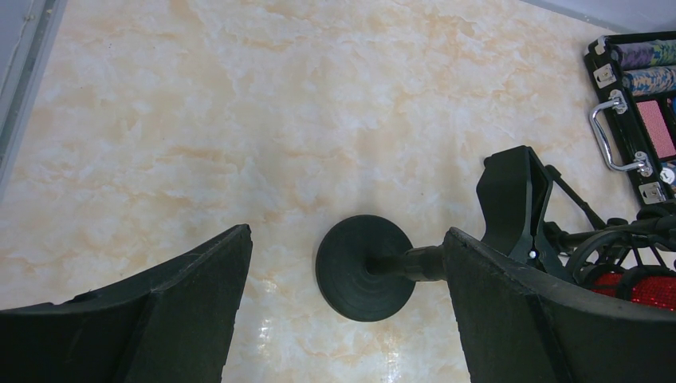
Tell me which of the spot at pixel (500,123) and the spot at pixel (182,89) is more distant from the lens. spot at pixel (500,123)
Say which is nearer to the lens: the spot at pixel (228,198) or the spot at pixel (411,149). spot at pixel (228,198)
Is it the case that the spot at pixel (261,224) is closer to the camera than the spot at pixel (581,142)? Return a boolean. True
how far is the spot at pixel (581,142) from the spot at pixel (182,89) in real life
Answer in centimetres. 53.6
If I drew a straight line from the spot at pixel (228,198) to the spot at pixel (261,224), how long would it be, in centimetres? 4.3
